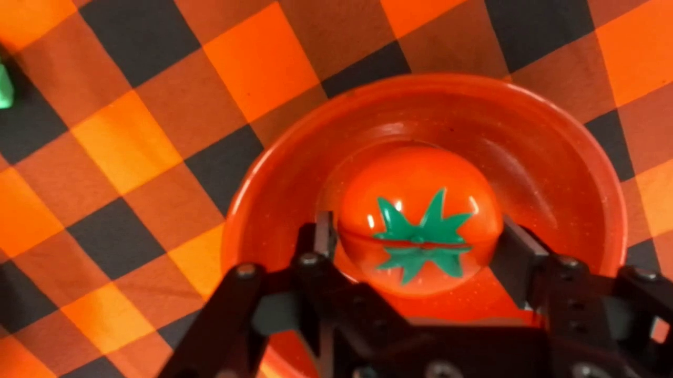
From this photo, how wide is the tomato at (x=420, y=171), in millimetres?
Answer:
60 mm.
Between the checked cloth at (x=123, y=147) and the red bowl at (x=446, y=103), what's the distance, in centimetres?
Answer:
15.8 cm.
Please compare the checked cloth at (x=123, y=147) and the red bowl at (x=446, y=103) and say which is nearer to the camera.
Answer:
The red bowl.
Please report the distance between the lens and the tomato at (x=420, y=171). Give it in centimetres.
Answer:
14.1 cm.
